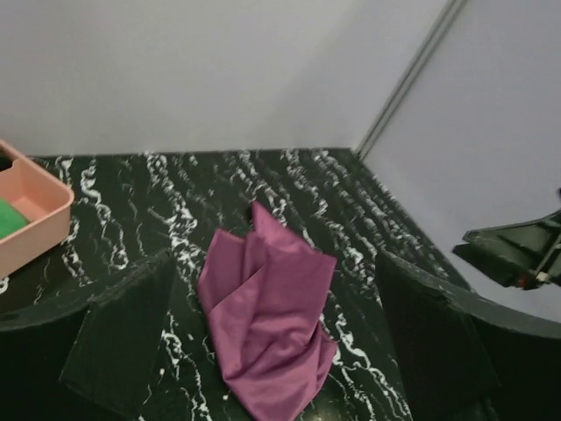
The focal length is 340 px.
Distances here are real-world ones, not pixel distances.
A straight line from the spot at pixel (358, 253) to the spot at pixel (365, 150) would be 43.7 cm long.
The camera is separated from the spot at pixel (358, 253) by 73.5 cm.
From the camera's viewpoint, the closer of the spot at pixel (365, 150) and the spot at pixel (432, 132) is the spot at pixel (432, 132).
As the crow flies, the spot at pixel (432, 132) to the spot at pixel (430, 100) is 8.0 cm.
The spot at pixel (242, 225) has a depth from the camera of 67.1 cm.
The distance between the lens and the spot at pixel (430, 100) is 87.3 cm.
